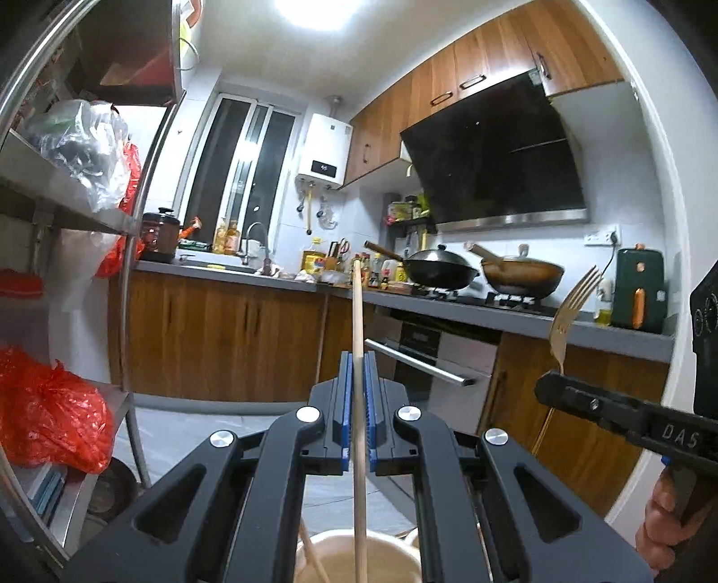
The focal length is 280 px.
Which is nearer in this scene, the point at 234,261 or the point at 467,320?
the point at 467,320

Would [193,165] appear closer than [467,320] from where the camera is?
No

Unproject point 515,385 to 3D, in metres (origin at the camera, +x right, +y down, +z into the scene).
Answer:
(0.372, 0.213, 0.540)

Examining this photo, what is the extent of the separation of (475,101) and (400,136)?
552mm

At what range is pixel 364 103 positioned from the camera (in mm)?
1880

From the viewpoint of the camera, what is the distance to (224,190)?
181.7 centimetres

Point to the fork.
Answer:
(570,314)

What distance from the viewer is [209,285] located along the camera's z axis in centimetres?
123.1

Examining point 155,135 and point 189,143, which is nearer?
point 155,135

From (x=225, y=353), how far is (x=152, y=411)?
57.1 cm

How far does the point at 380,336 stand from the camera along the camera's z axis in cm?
105.6

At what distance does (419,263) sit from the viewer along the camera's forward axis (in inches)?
44.94

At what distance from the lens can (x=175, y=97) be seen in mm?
463

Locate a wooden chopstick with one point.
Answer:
(357, 324)

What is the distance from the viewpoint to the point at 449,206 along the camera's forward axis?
1377 mm

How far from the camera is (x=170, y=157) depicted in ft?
4.461

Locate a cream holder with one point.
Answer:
(389, 562)

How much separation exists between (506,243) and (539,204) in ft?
0.921

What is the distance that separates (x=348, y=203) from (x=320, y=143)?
51.6 cm

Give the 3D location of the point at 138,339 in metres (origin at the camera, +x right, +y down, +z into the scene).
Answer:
(-1.096, 0.229, 1.063)
